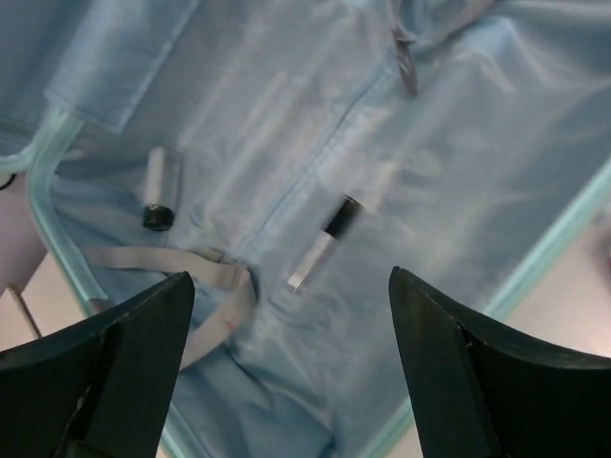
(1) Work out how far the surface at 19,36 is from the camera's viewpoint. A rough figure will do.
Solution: Close to 35cm.
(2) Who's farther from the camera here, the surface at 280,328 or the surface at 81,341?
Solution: I think the surface at 280,328.
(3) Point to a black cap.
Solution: 158,218
